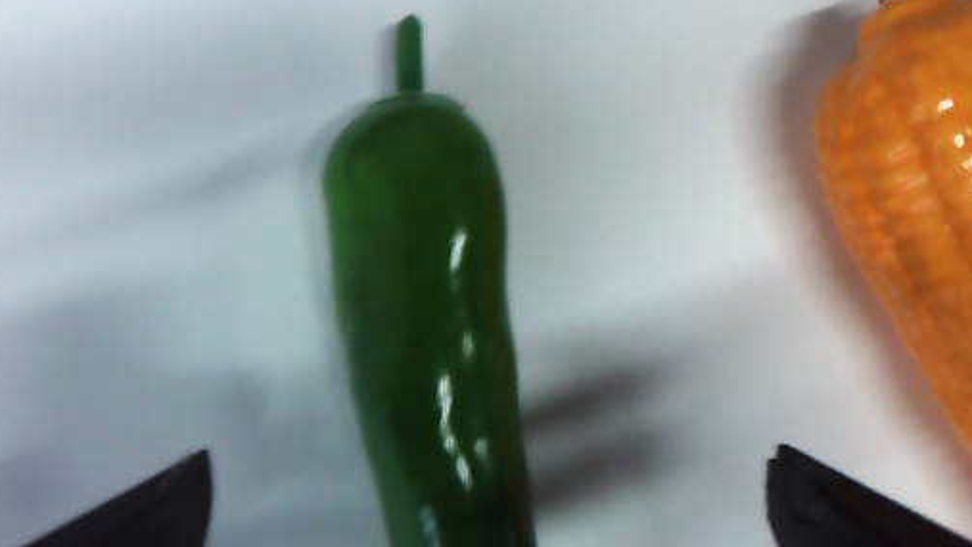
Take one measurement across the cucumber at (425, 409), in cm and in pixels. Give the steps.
True size ≈ 2.8 cm
Opposite edges: (359, 424), (517, 389)
Apparent size = √((517 − 359)² + (424 − 389)²) = 162 px
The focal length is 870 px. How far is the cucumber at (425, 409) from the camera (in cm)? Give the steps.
Depth = focal length × true size ÷ apparent size = 870 × 2.8 ÷ 162 = 15.0 cm
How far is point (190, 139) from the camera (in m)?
0.177
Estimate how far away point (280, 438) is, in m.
0.172
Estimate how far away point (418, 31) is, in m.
0.170
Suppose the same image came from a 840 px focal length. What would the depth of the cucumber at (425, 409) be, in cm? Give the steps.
Depth = focal length × true size ÷ apparent size = 840 × 2.8 ÷ 162 = 14.5 cm
